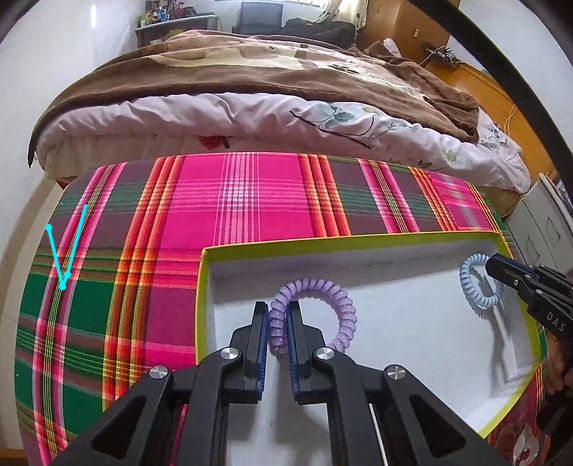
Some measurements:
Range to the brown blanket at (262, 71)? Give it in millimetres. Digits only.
550

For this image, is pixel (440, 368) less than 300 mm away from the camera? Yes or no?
Yes

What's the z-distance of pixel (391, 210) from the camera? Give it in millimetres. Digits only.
201

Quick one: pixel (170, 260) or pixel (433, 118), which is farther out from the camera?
pixel (433, 118)

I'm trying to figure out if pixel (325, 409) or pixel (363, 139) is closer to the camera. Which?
pixel (325, 409)

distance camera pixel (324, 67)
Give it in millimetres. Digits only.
738

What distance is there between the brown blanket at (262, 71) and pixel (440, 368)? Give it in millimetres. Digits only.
733

